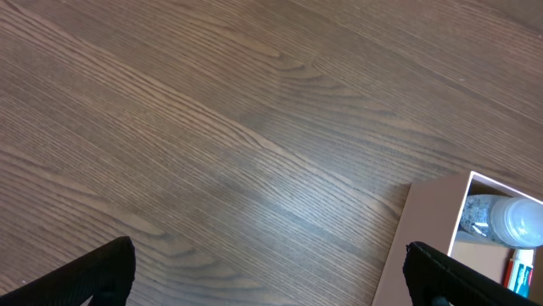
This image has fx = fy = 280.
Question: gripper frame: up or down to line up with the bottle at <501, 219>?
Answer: down

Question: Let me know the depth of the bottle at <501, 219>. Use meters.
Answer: 0.241 m

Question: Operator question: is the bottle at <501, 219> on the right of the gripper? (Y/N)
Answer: Y

